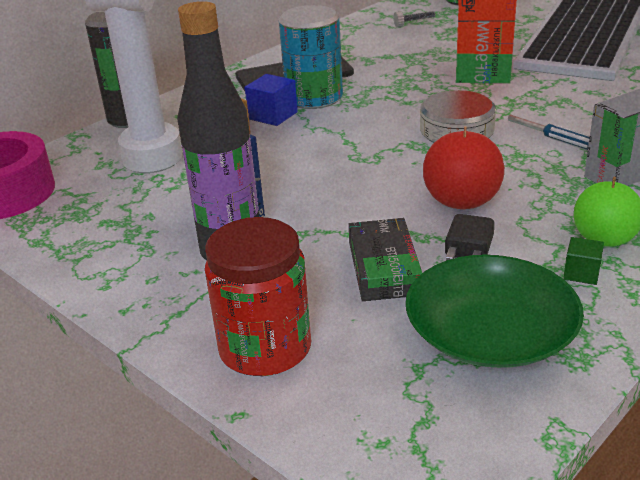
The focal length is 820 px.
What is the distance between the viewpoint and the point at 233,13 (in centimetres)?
122.0

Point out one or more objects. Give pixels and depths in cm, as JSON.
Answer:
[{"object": "bottle", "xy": [213, 129], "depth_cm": 67.8}, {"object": "bowl", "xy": [494, 310], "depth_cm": 67.3}]

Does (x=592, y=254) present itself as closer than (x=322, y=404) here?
No

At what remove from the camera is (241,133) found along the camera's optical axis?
0.696m

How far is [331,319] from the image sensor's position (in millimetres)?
681

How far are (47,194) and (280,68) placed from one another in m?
0.388

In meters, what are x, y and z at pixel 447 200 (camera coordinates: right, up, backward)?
(0.122, 0.038, -0.786)

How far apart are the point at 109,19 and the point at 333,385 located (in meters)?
0.453

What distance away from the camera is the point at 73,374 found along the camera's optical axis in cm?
123.5

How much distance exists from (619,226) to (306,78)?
0.440m

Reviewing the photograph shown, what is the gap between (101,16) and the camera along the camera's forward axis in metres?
0.953

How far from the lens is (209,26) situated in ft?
2.127

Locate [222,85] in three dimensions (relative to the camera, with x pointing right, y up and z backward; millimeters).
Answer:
(-80, 127, -675)

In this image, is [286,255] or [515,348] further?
[515,348]

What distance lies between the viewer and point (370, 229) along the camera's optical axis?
74.7 cm

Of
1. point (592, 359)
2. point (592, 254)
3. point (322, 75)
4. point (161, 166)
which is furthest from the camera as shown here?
point (322, 75)

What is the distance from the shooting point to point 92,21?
3.083 ft

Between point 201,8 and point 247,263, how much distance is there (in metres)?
0.218
